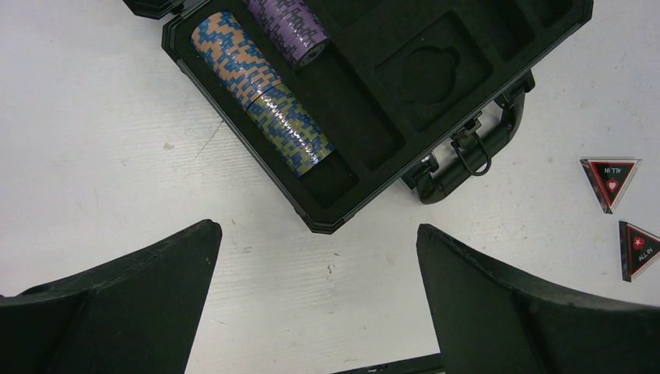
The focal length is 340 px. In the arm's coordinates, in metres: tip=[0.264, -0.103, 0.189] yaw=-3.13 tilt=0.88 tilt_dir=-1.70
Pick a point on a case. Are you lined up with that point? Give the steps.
Case: pixel (423, 58)
Going straight down, the gripper lands at: (296, 208)
Offset right in the picture: about 0.115 m
Offset up in the picture: about 0.135 m
Picture right, in the arm's axes = (cos(yaw), sin(yaw)) = (cos(-3.13), sin(-3.13)) = (-1.000, -0.012)
Picture up, in the arm's axes = (-sin(yaw), cos(yaw)) = (0.012, -1.000)
Move = offset right * picture right + offset up * picture up = 0.115 * (-1.000, -0.012) + 0.135 * (0.012, -1.000) = (-0.113, -0.136) m
New position = tip + move = (0.264, -0.103) + (-0.113, -0.136) = (0.151, -0.239) m
Distance to move = sqrt((-0.113)^2 + (-0.136)^2) = 0.177 m
Lined up (within 0.02 m)? 0.177 >= 0.02, so no
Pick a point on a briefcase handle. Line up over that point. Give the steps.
Briefcase handle: pixel (475, 148)
Going straight down, the gripper lands at: (296, 208)
Offset right in the picture: about 0.176 m
Offset up in the picture: about 0.057 m
Picture right, in the arm's axes = (cos(yaw), sin(yaw)) = (cos(-3.13), sin(-3.13)) = (-1.000, -0.012)
Picture up, in the arm's axes = (-sin(yaw), cos(yaw)) = (0.012, -1.000)
Move = offset right * picture right + offset up * picture up = 0.176 * (-1.000, -0.012) + 0.057 * (0.012, -1.000) = (-0.175, -0.059) m
New position = tip + move = (0.264, -0.103) + (-0.175, -0.059) = (0.089, -0.162) m
Distance to move = sqrt((-0.175)^2 + (-0.059)^2) = 0.185 m
Lined up before the move (within 0.02 m)? 0.185 >= 0.02, so no
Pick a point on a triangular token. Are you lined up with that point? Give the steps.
Triangular token: pixel (610, 173)
Going straight down, the gripper lands at: (296, 208)
Offset right in the picture: about 0.353 m
Offset up in the picture: about 0.035 m
Picture right, in the arm's axes = (cos(yaw), sin(yaw)) = (cos(-3.13), sin(-3.13)) = (-1.000, -0.012)
Picture up, in the arm's axes = (-sin(yaw), cos(yaw)) = (0.012, -1.000)
Move = offset right * picture right + offset up * picture up = 0.353 * (-1.000, -0.012) + 0.035 * (0.012, -1.000) = (-0.353, -0.039) m
New position = tip + move = (0.264, -0.103) + (-0.353, -0.039) = (-0.089, -0.142) m
Distance to move = sqrt((-0.353)^2 + (-0.039)^2) = 0.355 m
Lined up (within 0.02 m)? 0.355 >= 0.02, so no
